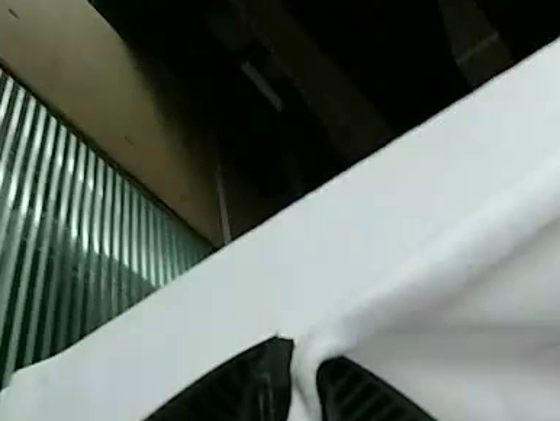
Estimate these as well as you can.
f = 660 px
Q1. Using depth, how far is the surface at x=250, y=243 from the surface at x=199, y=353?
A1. I'd say 105 mm.

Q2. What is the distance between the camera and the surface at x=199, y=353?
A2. Close to 540 mm.

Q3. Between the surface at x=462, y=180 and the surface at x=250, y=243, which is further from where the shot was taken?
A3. The surface at x=250, y=243 is farther.

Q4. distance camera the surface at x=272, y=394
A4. About 122 mm from the camera.

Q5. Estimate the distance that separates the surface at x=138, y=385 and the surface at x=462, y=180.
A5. The distance is about 313 mm.

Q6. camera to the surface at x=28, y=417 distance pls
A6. Estimated at 602 mm.

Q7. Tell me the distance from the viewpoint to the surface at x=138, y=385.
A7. About 555 mm.

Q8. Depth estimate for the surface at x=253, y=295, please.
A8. The surface at x=253, y=295 sits about 546 mm away.

